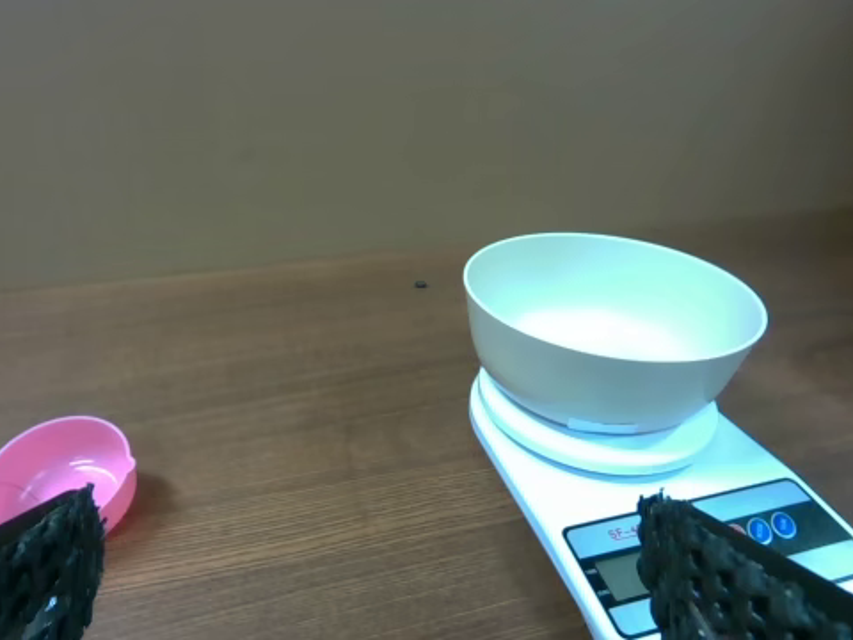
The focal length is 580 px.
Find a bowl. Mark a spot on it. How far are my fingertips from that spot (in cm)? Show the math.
Where the fingertips would meet: pixel (377, 525), depth ≈ 9.5 cm
Bowl: pixel (617, 328), depth ≈ 40.7 cm
Forward = object depth - fingertip depth = 40.7 - 9.5 = 31.2 cm
Right of the fingertips ≈ 16.7 cm
Down from the fingertips ≈ -2.9 cm
Total distance = sqrt(forward^2 + right^2 + down^2) = sqrt(31.2^2 + 16.7^2 + (-2.9)^2) = 35.5 cm
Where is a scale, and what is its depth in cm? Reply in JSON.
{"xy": [578, 473], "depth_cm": 31.2}
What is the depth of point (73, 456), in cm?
32.3
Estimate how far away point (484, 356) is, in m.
0.335
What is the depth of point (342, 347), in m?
0.474
